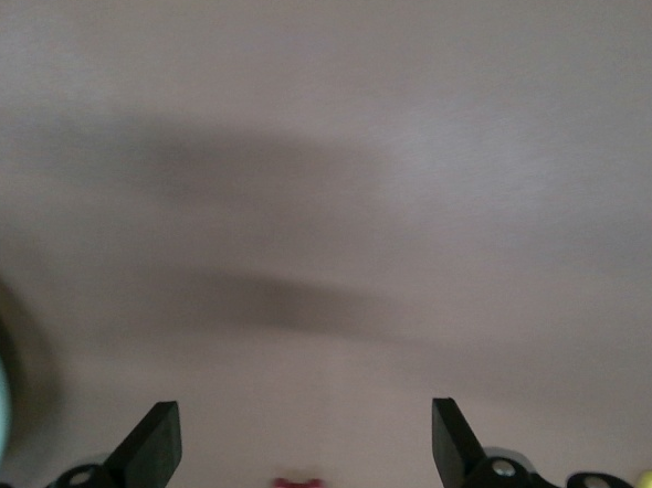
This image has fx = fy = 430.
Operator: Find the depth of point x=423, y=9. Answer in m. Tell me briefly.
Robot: The depth of point x=423, y=9 is 0.223 metres.
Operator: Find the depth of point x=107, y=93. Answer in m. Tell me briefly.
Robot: The depth of point x=107, y=93 is 0.234 metres.
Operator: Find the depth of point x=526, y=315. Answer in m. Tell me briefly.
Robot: The depth of point x=526, y=315 is 0.254 metres.
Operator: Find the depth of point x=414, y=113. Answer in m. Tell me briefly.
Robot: The depth of point x=414, y=113 is 0.233 metres.
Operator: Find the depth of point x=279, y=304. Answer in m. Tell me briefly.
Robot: The depth of point x=279, y=304 is 0.255 metres.
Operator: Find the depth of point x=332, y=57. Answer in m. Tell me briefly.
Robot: The depth of point x=332, y=57 is 0.228 metres.
